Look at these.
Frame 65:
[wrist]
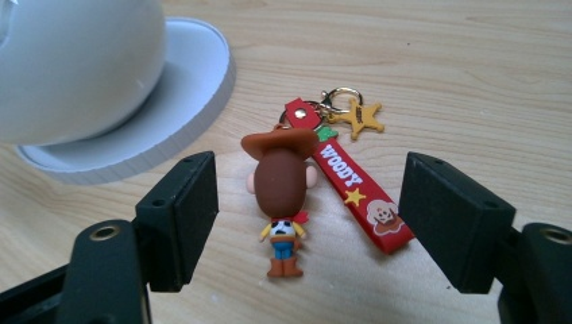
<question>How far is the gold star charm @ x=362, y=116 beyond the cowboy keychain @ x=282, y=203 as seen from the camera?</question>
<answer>Roughly 4.2cm.</answer>
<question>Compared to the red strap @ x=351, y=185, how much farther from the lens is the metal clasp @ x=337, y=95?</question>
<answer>Around 5.0cm, I think.</answer>
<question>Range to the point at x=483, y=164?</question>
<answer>Somewhere near 15.2cm.</answer>
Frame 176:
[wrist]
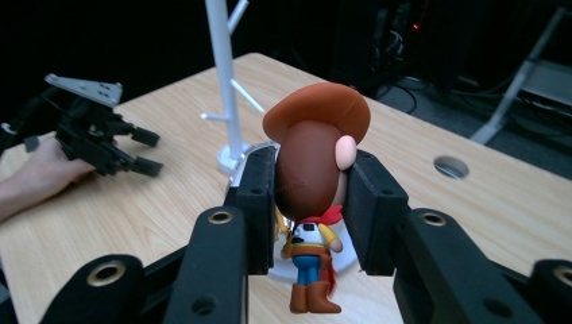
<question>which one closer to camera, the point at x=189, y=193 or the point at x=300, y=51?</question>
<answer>The point at x=189, y=193 is nearer.</answer>
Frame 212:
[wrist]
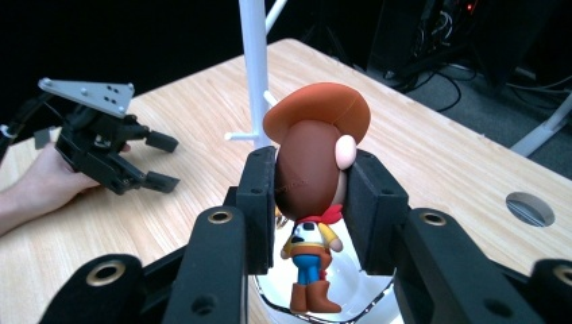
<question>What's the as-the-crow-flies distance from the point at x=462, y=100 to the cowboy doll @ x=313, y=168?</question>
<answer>It's about 174.9cm.</answer>
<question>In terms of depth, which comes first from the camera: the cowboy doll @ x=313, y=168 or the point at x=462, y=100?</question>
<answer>The cowboy doll @ x=313, y=168 is closer.</answer>
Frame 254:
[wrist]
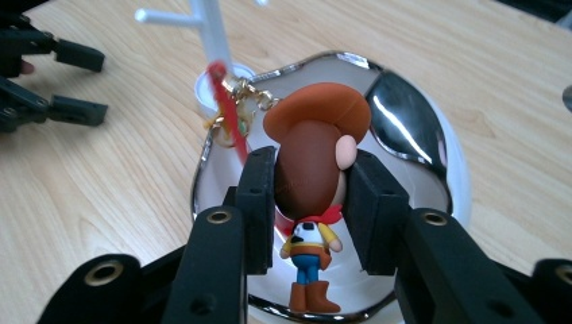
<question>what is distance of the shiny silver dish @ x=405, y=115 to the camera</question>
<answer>I'd estimate 10.9cm.</answer>
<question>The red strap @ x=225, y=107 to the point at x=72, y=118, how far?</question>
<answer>It's about 16.8cm.</answer>
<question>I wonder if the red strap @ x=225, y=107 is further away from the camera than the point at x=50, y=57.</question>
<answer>No.</answer>
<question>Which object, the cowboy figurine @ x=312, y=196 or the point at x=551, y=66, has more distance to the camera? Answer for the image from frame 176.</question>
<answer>The point at x=551, y=66 is more distant.</answer>
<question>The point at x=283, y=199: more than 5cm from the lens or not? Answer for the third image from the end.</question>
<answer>Yes.</answer>
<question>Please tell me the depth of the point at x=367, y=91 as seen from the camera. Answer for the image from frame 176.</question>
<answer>Approximately 169.0cm.</answer>
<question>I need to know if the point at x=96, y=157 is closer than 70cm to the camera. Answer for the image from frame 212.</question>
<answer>Yes.</answer>
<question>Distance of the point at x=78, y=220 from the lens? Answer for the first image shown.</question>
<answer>About 17.3cm.</answer>
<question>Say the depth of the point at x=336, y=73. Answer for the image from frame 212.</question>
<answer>About 55.1cm.</answer>
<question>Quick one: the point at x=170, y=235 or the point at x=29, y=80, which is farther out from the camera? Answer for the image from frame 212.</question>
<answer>The point at x=29, y=80 is further.</answer>
